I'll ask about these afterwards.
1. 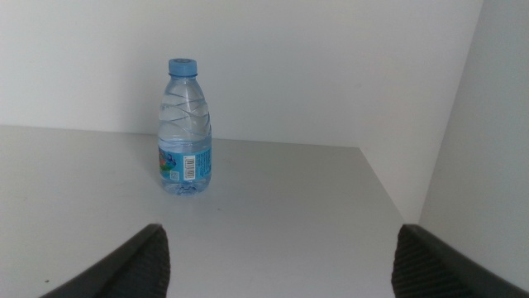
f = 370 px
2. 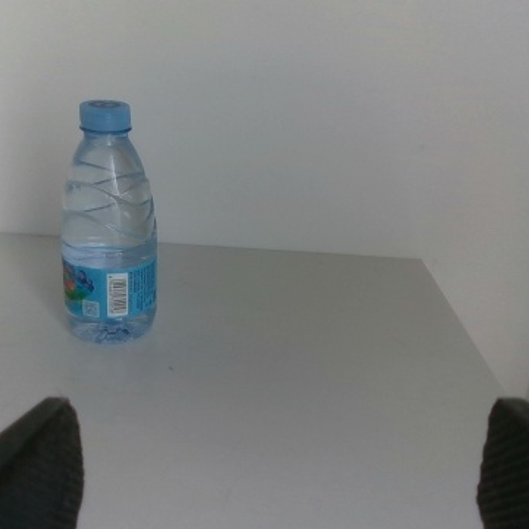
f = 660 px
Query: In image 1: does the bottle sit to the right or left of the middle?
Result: left
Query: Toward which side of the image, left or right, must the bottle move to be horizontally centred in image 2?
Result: right
